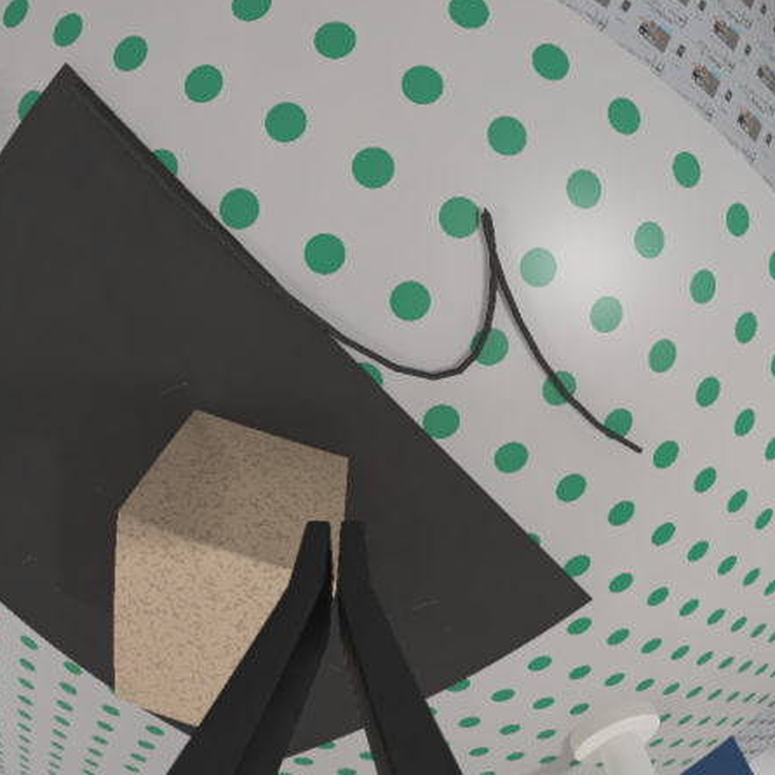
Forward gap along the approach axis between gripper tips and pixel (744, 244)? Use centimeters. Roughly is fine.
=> roughly 11 cm
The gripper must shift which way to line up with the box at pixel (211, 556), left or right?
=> left
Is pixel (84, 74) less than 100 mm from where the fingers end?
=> no
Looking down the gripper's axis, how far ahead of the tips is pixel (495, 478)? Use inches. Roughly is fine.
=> roughly 5 in
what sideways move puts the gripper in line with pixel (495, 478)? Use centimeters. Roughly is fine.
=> right: 8 cm
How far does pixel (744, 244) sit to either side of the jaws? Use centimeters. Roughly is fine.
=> right: 22 cm
